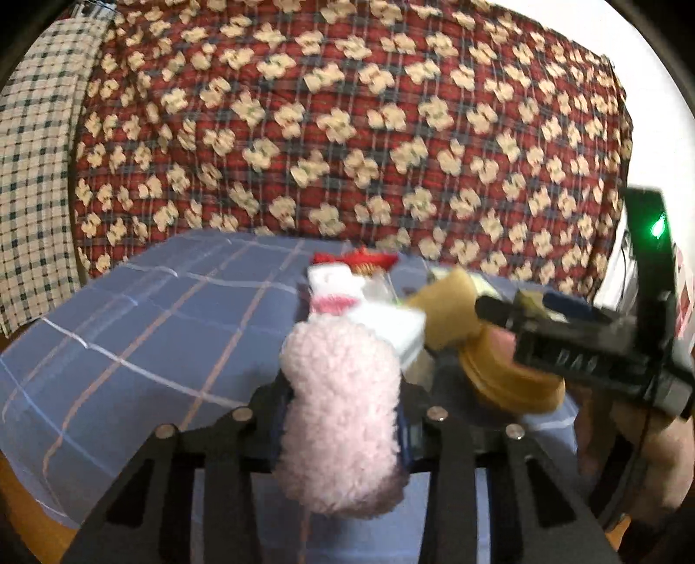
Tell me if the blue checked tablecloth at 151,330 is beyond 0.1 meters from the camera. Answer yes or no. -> yes
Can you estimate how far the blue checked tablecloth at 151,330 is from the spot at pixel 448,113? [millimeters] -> roughly 619 millimeters
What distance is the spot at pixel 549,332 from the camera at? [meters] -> roughly 0.105 meters
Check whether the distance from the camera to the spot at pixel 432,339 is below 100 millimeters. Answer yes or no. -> no
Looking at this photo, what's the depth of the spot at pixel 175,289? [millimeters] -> roughly 294 millimeters
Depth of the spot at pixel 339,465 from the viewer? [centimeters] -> roughly 6.6 centimeters
